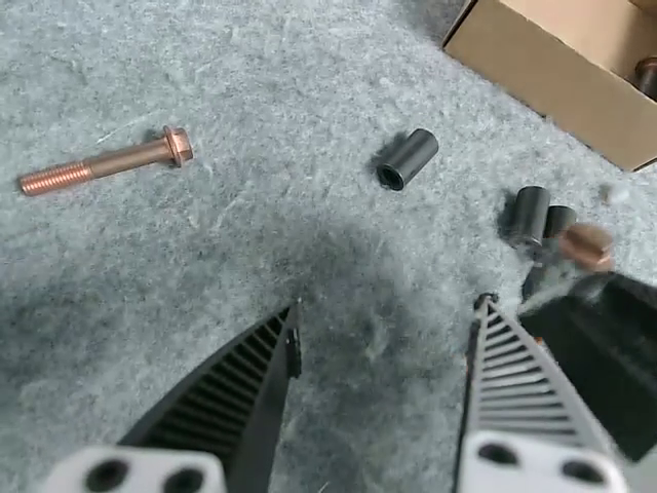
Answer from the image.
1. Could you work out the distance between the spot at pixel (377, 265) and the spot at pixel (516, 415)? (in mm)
158 mm.
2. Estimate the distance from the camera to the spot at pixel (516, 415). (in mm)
82 mm.
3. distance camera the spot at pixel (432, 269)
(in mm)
245 mm.
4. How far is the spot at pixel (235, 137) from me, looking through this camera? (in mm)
240 mm.
